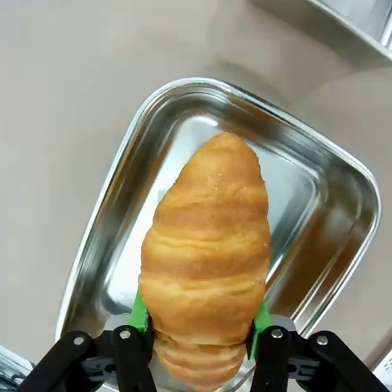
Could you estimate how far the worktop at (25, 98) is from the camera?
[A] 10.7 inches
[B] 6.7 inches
B
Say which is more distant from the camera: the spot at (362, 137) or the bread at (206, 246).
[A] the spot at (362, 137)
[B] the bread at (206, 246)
A
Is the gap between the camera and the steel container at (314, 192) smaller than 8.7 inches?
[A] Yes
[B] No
A
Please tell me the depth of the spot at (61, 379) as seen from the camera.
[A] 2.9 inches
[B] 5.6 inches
A
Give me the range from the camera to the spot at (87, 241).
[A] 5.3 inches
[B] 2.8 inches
A
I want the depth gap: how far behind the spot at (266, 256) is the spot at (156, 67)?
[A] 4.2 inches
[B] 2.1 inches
B
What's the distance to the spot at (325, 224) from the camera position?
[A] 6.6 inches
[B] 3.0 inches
A
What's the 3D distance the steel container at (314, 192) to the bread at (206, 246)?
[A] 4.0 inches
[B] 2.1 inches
A
